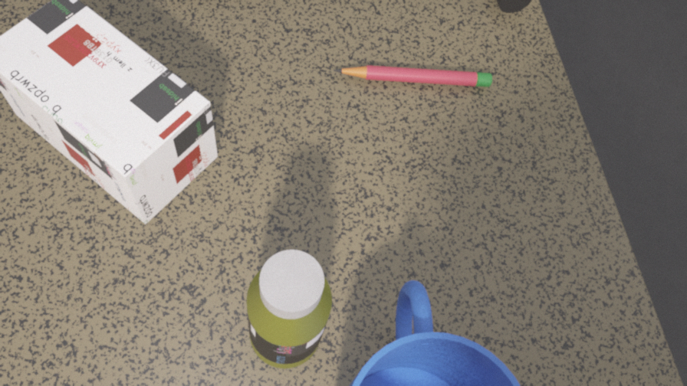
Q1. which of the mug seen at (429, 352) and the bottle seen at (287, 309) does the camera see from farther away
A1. The mug

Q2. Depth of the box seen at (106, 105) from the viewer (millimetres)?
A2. About 369 mm

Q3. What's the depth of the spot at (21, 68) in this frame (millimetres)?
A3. About 373 mm

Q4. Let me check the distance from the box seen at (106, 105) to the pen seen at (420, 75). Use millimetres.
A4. About 222 mm

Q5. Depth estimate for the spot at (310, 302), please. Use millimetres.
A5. About 296 mm

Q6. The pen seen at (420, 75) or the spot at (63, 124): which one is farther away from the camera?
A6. The pen seen at (420, 75)

